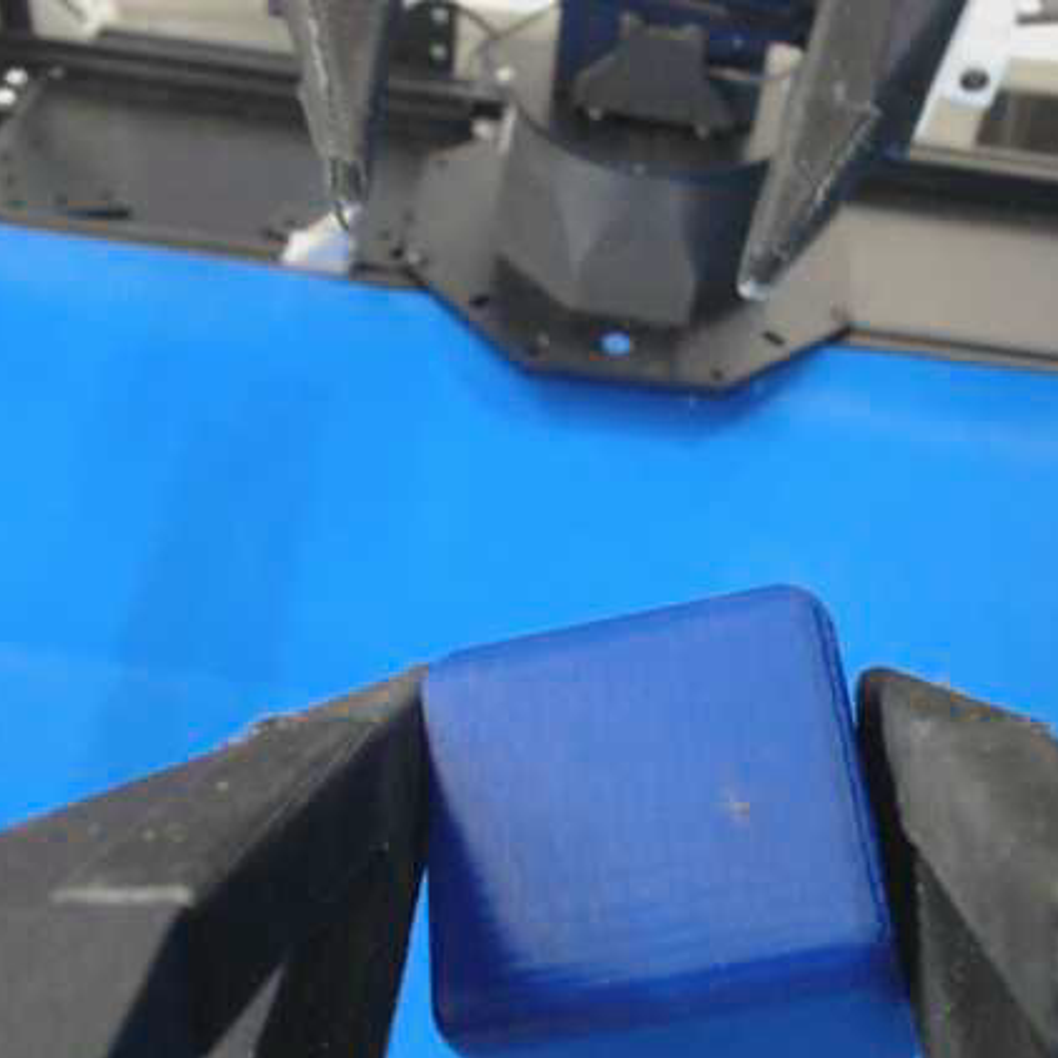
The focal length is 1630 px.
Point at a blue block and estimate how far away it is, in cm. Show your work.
Pixel: (658, 853)
Endpoints: (429, 916), (871, 829)
Span in pixels = √((871 − 429)² + (916 − 829)²) = 450 px
Physical span ≈ 3.6 cm
Distance = focal length × physical span ÷ span in pixels = 1630 × 3.6 ÷ 450 = 13.0 cm
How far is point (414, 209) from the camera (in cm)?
72.5
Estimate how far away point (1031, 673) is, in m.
0.613
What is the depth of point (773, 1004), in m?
0.124
